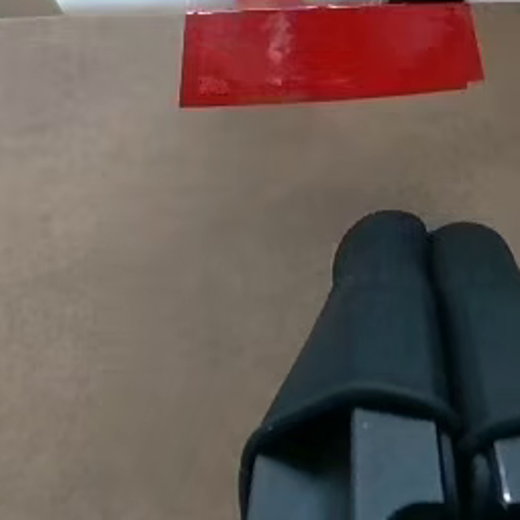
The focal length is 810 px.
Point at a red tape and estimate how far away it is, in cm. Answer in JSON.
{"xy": [325, 52], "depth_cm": 14.1}
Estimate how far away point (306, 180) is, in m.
0.123
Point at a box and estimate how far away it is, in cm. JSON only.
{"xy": [62, 300], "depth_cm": 11.0}
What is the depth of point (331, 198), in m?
0.122
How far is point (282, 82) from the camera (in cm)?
13.6
